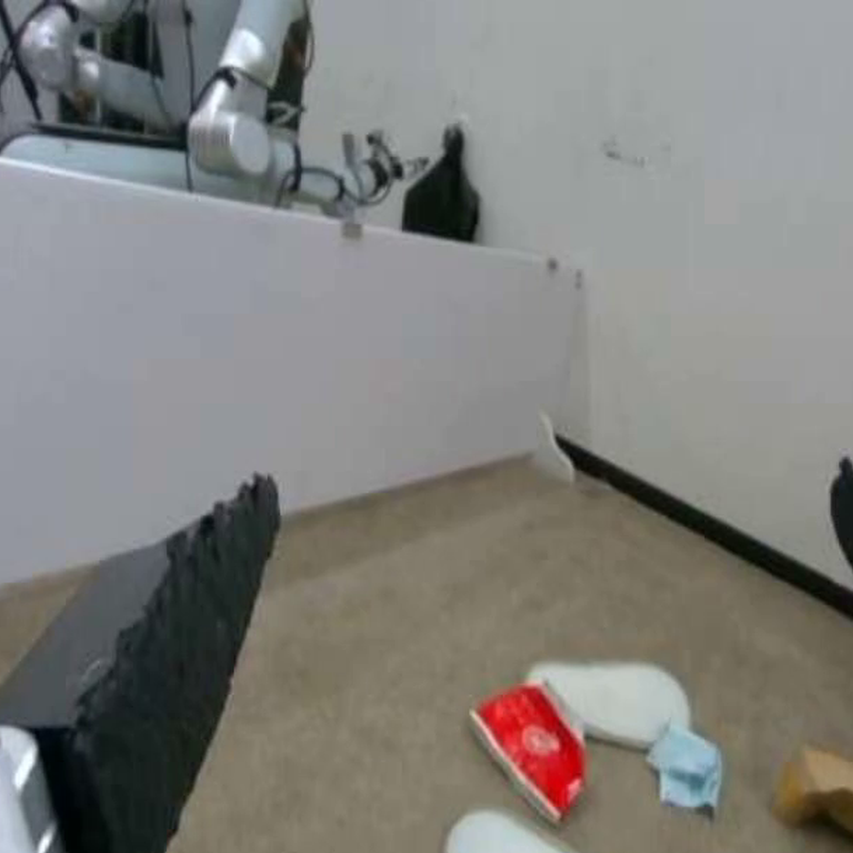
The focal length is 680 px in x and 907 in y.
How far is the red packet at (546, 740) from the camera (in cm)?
81.3
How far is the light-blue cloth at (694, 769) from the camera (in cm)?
91.3
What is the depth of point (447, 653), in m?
1.046
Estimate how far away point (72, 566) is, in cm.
92.4
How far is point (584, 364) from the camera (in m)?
1.899
